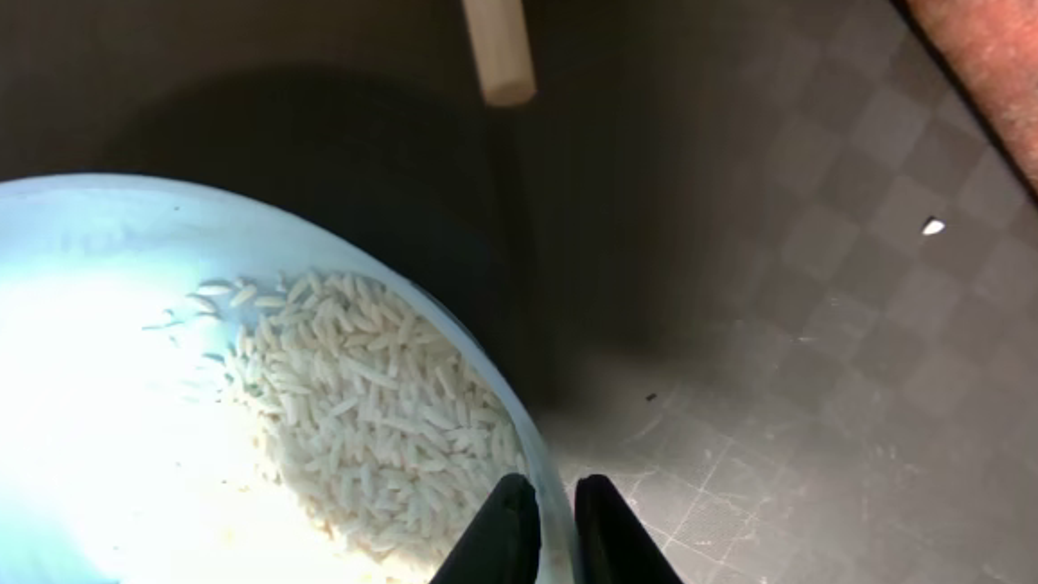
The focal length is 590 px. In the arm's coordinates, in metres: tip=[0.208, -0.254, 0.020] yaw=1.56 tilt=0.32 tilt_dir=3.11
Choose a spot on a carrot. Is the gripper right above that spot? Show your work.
Carrot: pixel (1020, 31)
Where the gripper would land: (543, 444)
Offset right in the picture: about 0.074 m
Offset up in the picture: about 0.076 m
Picture right, in the arm's axes = (cos(yaw), sin(yaw)) = (cos(1.56), sin(1.56)) = (0.011, 1.000)
Picture up, in the arm's axes = (-sin(yaw), cos(yaw)) = (-1.000, 0.011)
Move = offset right * picture right + offset up * picture up = 0.074 * (0.011, 1.000) + 0.076 * (-1.000, 0.011) = (-0.075, 0.075) m
Goal = tip + move = (0.208, -0.254) + (-0.075, 0.075) = (0.133, -0.179) m
Length of the move = sqrt((-0.075)^2 + 0.075^2) = 0.106 m
Lined up (within 0.02 m)? 0.106 >= 0.02, so no
